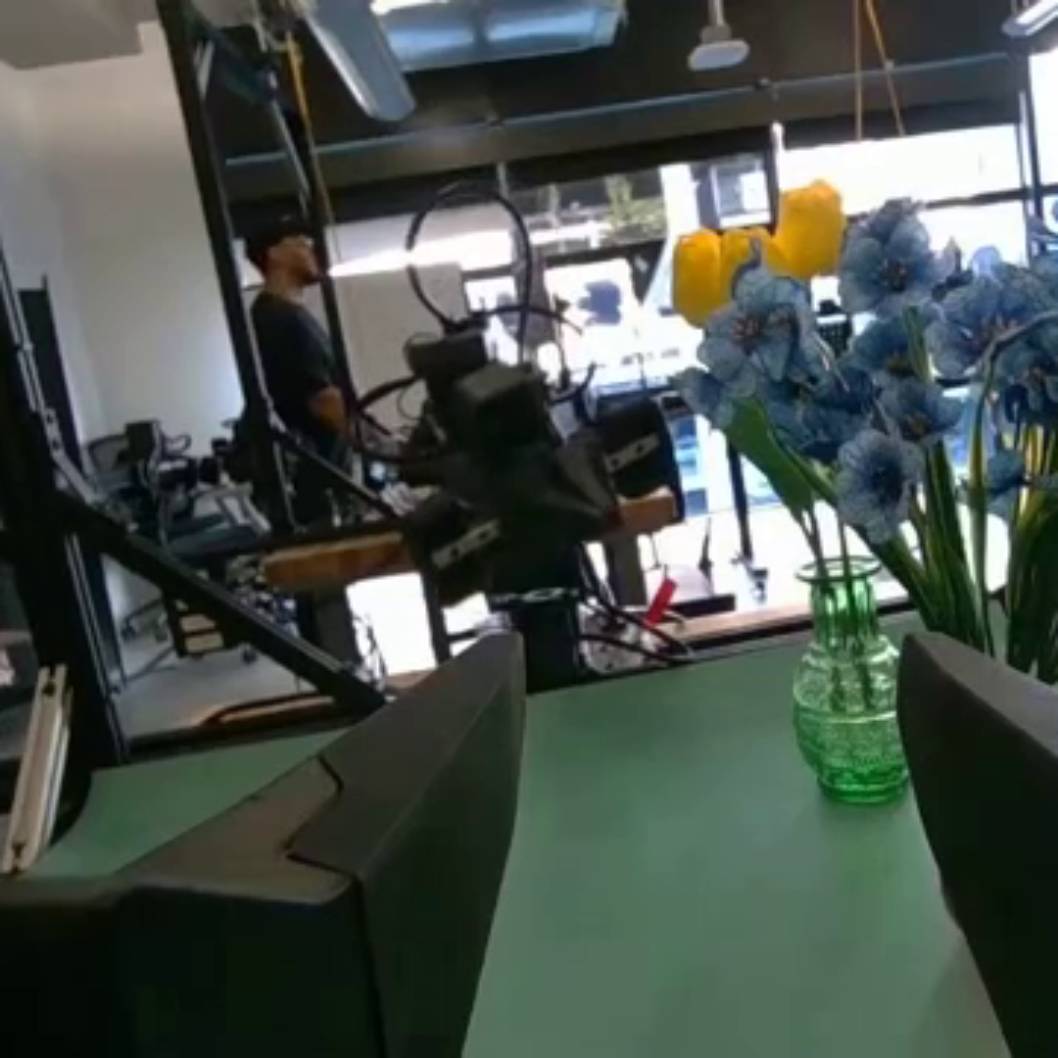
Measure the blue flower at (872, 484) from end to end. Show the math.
Real span ~ 2.8 cm
Opposite edges: (858, 527), (888, 438)
Span in the image = sqrt((888 - 858)**2 + (527 - 438)**2) = 94 px
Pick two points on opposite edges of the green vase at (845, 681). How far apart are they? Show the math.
Real span ~ 13.8 cm
Opposite edges: (836, 559), (855, 803)
Span in the image = sqrt((855 - 836)**2 + (803 - 559)**2) = 245 px
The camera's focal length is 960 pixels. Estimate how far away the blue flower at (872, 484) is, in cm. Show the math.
Depth = focal length * real span / span in the image = 960 * 2.8 / 94 = 28.6 cm
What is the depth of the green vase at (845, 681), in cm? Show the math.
Depth = focal length * real span / span in the image = 960 * 13.8 / 245 = 54.1 cm
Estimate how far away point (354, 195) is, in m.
4.485
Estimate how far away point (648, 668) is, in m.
0.791
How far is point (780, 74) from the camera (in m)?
4.549
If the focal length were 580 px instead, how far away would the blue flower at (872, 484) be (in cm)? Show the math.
Depth = focal length * real span / span in the image = 580 * 2.8 / 94 = 17.3 cm
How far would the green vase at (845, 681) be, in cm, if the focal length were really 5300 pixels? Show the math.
Depth = focal length * real span / span in the image = 5300 * 13.8 / 245 = 298.5 cm
